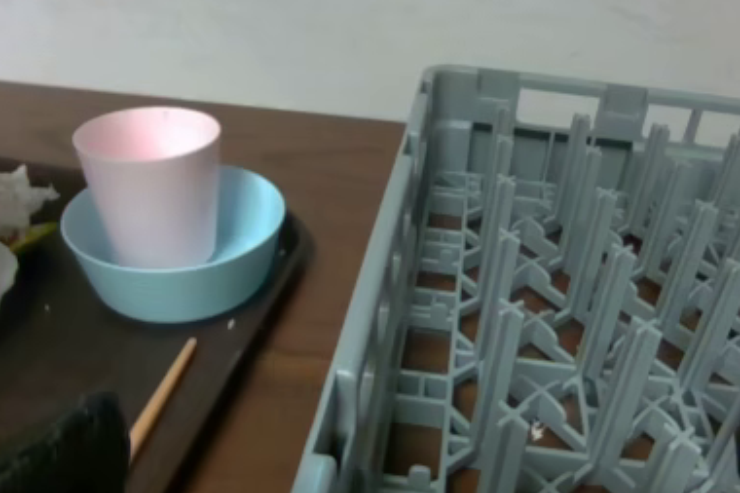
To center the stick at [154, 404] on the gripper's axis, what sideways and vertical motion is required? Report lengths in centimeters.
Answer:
left by 12.4 / down by 12.9
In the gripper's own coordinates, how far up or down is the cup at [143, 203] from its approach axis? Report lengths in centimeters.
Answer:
down by 6.0
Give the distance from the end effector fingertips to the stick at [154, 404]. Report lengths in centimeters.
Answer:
23.5
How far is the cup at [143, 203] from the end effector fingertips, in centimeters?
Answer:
27.2
